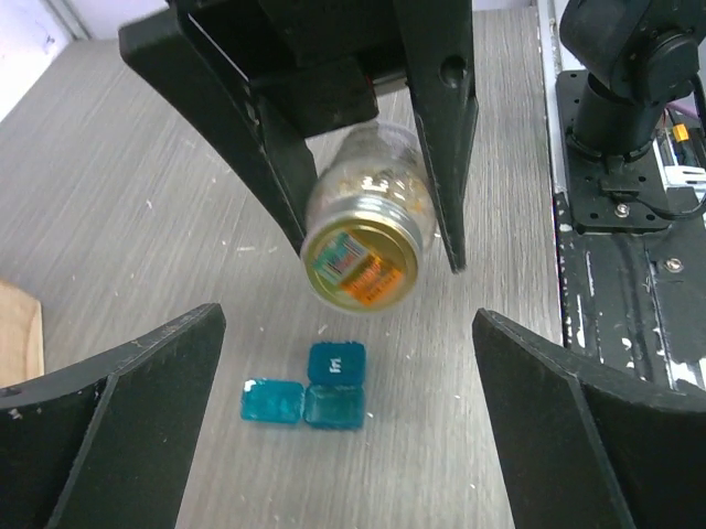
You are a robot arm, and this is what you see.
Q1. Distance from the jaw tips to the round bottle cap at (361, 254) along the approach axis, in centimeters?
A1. I'd say 0.8 centimeters.

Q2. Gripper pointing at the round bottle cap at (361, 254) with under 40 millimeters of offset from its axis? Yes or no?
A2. Yes

